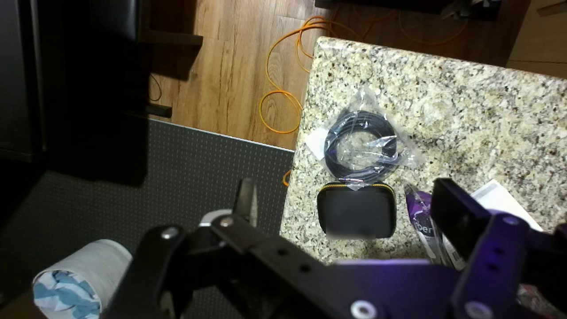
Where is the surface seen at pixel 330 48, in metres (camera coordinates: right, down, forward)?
(0.077, -0.193, 0.559)

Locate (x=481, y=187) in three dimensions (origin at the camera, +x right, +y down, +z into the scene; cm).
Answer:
(34.8, 4.9, 57.8)

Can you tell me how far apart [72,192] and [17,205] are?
43.9 cm

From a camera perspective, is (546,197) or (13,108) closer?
(546,197)

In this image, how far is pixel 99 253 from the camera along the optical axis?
1.816 m

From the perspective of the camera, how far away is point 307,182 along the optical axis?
25.34 inches

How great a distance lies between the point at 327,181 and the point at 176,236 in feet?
1.772

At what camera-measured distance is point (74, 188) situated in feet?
6.136

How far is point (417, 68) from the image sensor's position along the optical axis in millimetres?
540

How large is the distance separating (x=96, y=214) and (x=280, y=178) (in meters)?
1.146

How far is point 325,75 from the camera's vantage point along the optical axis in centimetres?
57.4

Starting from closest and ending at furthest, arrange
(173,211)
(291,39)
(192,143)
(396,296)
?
(396,296), (291,39), (192,143), (173,211)

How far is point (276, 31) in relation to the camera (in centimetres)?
138.5

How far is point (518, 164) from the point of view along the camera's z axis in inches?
21.80

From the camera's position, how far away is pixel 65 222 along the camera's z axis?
1.964 meters

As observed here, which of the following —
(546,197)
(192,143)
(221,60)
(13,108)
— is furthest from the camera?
(192,143)

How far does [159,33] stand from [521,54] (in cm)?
125.2

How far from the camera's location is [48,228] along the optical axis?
2.007 meters

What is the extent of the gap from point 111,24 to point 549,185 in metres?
1.178

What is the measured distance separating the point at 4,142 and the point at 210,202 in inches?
36.87

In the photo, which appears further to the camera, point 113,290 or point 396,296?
point 113,290

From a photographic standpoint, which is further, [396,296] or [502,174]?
[502,174]

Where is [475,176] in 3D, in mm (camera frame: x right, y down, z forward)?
(336, 28, 574)
